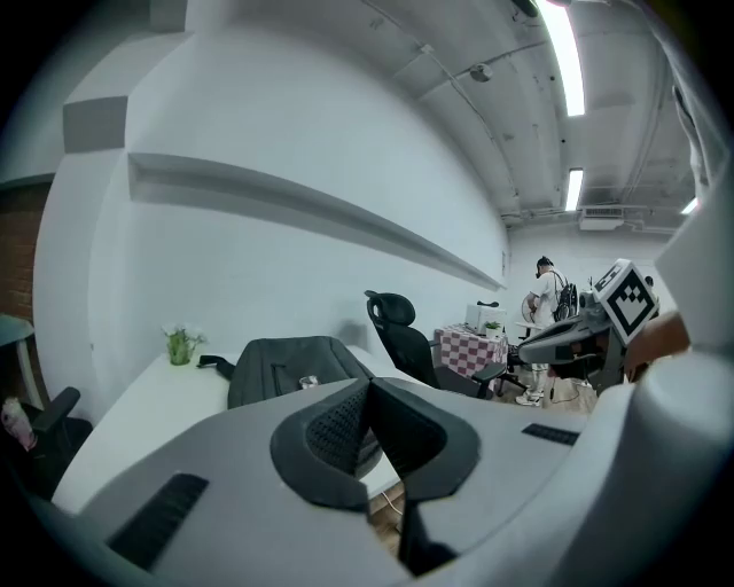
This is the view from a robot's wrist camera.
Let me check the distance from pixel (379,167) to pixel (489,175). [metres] 2.699 m.
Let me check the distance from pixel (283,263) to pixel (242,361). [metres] 0.544 m.
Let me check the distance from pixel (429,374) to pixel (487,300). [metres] 3.219 m.
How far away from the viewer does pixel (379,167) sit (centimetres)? 93.5 cm.
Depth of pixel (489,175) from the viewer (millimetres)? 2259 mm.
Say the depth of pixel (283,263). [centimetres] 79.6 cm.
